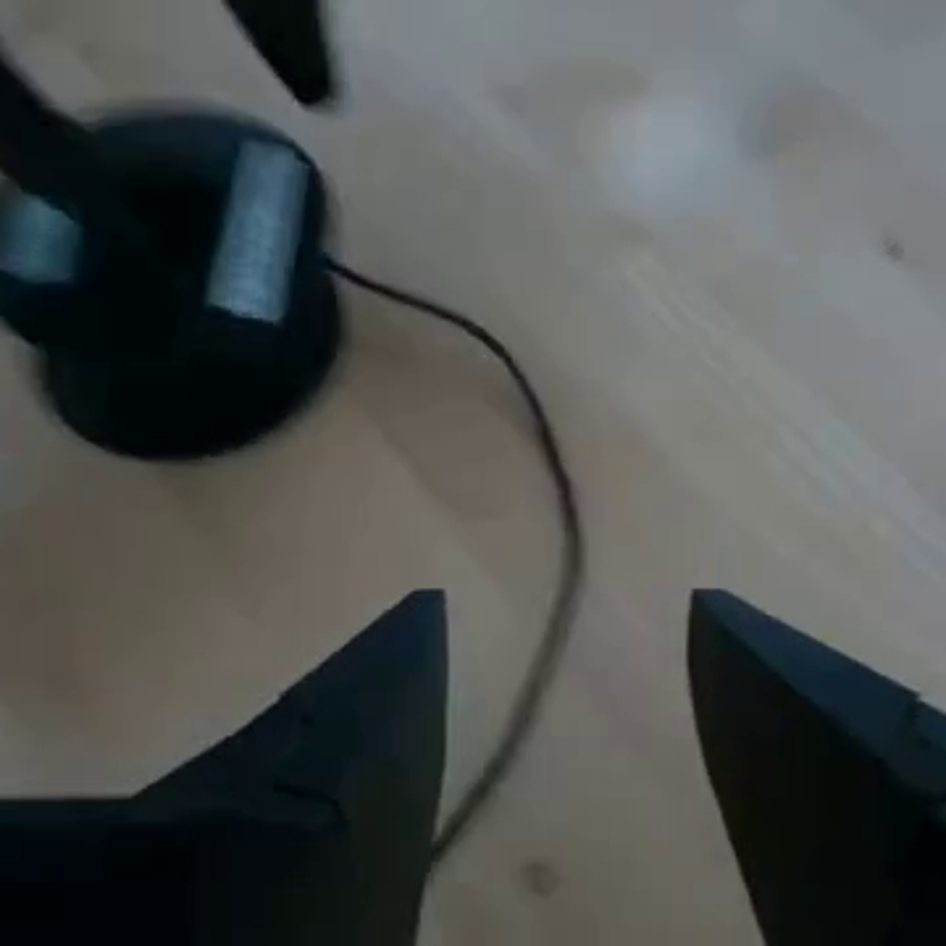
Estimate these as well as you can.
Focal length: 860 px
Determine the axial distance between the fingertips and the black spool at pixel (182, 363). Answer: 0.061 m ahead.
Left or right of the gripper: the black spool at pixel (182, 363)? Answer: Easy: left.
